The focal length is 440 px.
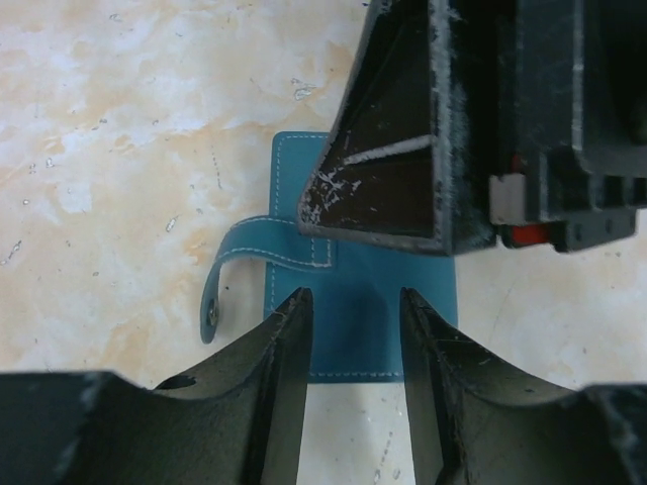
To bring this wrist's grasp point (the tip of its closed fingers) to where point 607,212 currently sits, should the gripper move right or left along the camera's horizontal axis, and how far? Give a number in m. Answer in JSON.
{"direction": "right", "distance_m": 0.053}

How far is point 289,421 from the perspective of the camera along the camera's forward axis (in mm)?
96

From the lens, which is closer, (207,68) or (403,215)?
(403,215)

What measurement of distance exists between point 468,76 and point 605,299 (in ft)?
0.52

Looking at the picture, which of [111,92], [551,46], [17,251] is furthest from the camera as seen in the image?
[111,92]

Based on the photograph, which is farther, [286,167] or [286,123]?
[286,123]

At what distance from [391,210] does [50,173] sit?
15.6cm

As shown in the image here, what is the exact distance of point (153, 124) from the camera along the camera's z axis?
20.1cm

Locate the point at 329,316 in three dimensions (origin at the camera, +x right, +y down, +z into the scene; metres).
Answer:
(0.002, 0.028, 0.164)

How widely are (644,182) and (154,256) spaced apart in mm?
172

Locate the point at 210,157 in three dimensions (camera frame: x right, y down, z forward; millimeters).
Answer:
(-50, -38, 199)

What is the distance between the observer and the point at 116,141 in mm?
198

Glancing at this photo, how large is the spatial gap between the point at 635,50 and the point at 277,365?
8.5 cm

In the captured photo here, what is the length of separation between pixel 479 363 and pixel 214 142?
15.8 centimetres

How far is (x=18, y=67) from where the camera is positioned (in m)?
0.20

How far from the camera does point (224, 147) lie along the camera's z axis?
0.20 m

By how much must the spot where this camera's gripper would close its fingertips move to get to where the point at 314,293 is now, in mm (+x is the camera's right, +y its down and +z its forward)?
(-14, 0, 16)

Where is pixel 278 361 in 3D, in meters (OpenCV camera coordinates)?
(-0.009, 0.023, 0.085)

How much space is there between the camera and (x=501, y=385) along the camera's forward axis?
0.07 meters

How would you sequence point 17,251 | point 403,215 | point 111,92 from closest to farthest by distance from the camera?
1. point 403,215
2. point 17,251
3. point 111,92

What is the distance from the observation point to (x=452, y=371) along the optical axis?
0.254ft

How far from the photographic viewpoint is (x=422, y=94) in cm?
10.5

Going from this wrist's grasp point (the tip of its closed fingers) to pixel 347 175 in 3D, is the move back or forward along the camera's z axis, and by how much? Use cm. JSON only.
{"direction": "back", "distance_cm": 1.8}

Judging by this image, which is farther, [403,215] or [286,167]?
[286,167]

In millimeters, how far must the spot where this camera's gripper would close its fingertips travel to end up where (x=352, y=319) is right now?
19

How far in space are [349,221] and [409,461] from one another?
105mm

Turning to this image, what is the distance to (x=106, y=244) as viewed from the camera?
0.19 meters
